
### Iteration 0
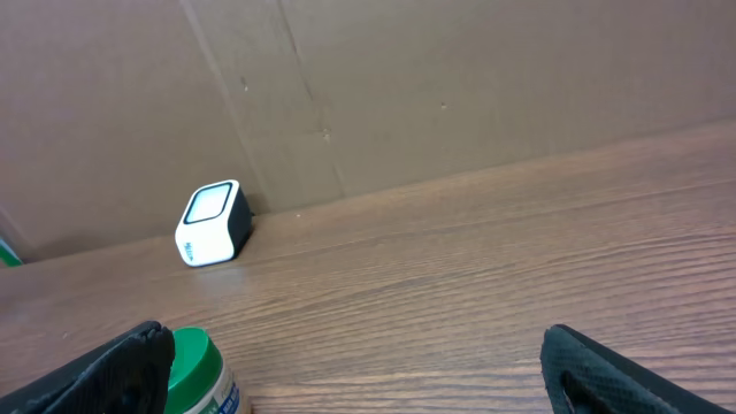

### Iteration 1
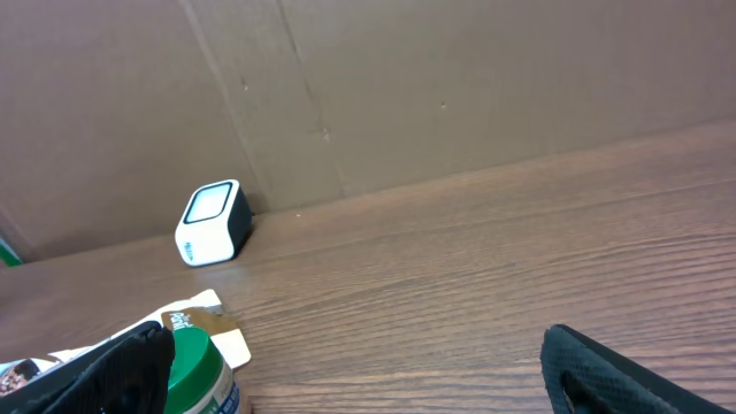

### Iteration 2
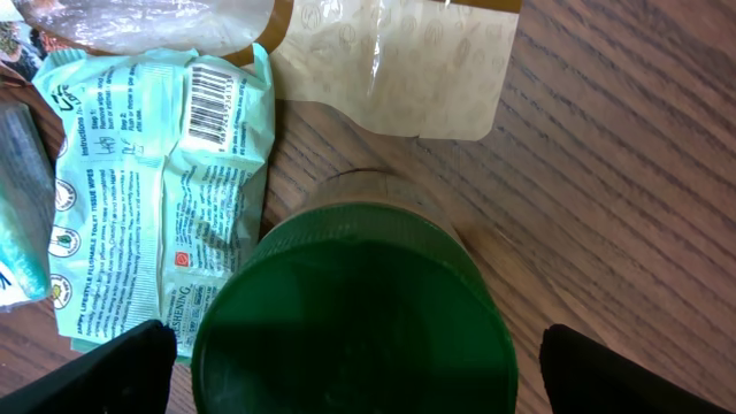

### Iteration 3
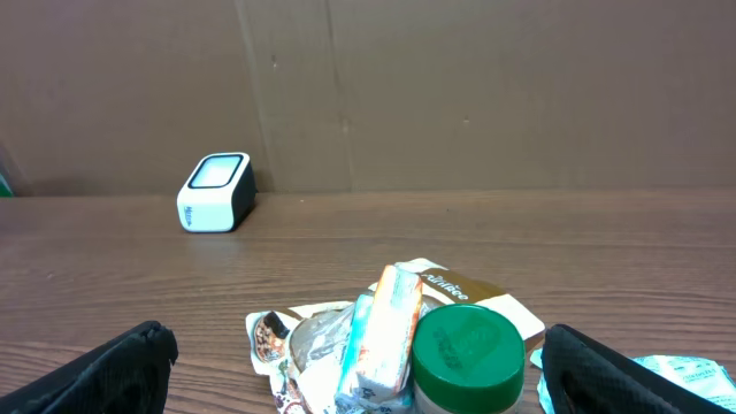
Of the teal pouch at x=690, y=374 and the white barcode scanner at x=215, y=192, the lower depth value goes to the teal pouch.
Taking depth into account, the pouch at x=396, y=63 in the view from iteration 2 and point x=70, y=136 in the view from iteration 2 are 108 millimetres apart.
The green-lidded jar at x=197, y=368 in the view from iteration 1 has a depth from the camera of 254 millimetres.
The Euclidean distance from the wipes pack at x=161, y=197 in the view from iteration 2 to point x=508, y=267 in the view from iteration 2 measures 136 millimetres.
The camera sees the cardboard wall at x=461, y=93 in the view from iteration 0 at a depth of 557 millimetres.
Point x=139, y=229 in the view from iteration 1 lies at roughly 779 millimetres from the camera.
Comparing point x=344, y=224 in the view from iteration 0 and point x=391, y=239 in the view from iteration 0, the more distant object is point x=344, y=224 in the view from iteration 0.
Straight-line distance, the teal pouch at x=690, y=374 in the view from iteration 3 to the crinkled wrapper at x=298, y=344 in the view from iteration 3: 275 millimetres.
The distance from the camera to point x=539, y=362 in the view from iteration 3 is 295 millimetres.
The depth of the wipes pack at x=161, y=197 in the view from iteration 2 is 130 millimetres.
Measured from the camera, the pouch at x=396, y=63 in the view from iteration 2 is 121 millimetres away.
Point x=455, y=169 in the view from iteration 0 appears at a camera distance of 613 millimetres.
